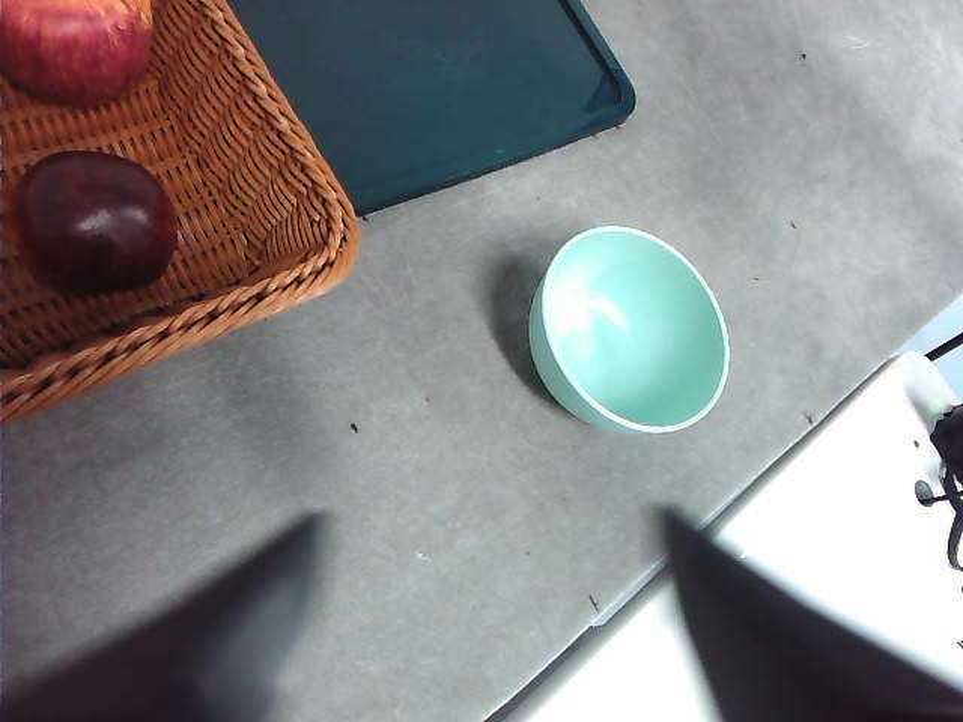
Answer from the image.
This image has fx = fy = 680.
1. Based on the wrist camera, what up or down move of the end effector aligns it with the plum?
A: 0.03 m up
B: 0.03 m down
A
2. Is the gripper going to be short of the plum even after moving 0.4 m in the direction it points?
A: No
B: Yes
A
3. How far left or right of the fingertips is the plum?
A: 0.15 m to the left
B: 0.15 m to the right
A
